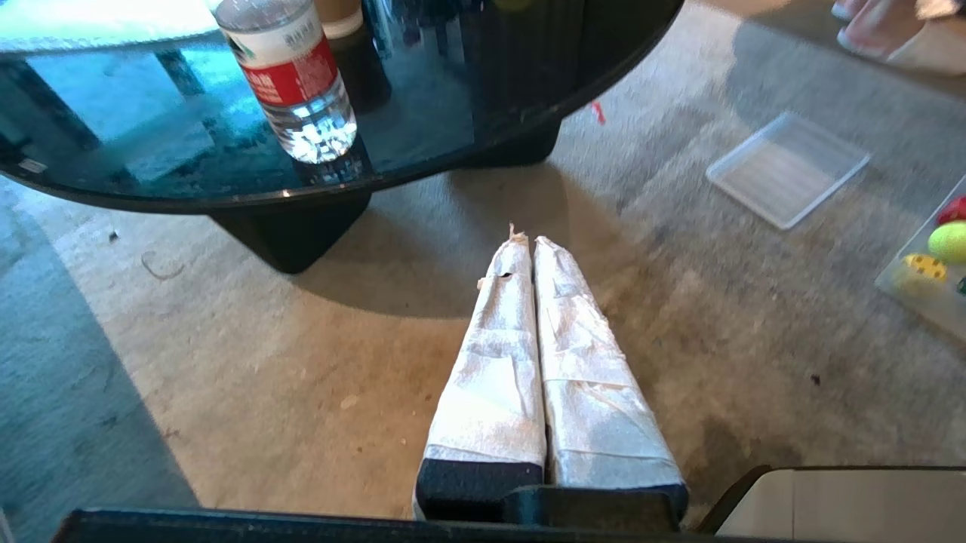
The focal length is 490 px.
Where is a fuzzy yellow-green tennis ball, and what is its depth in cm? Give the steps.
Pixel: (947, 240)
Endpoints: (947, 223), (947, 262)
Span in the image = 262 - 223 = 39 px
Real span ≈ 6.3 cm
Distance from the camera = focal length × real span / span in the image = 490 × 6.3 / 39 = 79.2 cm
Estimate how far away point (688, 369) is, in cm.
74.7
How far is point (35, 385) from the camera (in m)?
0.799
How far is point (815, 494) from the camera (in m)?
0.422
